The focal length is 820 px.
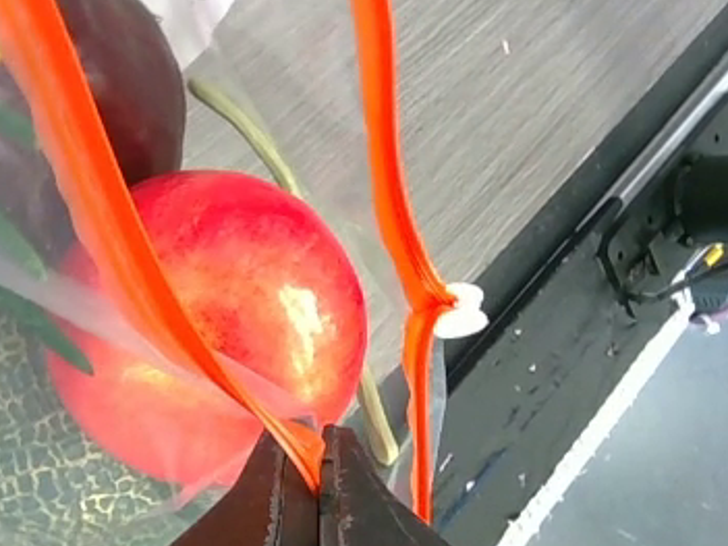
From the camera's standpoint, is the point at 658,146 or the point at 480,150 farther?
the point at 658,146

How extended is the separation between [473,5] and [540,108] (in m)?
0.079

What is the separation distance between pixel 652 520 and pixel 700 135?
28.9cm

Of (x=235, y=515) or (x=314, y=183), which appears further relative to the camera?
(x=314, y=183)

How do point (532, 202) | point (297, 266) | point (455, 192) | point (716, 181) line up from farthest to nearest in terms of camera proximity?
point (716, 181), point (532, 202), point (455, 192), point (297, 266)

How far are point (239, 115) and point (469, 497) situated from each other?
270 mm

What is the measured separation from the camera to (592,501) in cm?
57.3

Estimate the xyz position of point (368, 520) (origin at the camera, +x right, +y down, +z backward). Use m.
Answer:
(0.000, 0.029, -0.093)

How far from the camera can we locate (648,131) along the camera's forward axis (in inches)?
23.42

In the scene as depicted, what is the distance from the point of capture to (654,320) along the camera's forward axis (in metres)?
0.602

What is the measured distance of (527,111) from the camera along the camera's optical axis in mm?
511

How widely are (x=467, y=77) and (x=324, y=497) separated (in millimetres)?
407

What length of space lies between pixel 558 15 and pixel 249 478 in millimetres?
476

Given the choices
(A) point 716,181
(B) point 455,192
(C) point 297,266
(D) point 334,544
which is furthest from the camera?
(A) point 716,181

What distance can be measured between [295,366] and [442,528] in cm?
33.8

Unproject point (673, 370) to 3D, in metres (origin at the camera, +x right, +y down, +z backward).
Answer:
(0.235, 0.075, -0.625)

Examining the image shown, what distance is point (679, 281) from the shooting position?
605mm

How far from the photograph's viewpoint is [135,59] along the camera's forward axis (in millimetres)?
204

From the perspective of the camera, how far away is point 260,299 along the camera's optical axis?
17.9 centimetres

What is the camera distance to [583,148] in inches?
21.54

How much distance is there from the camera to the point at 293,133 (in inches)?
16.13

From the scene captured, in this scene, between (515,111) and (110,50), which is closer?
(110,50)

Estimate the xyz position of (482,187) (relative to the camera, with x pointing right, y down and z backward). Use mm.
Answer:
(70, -50, -491)
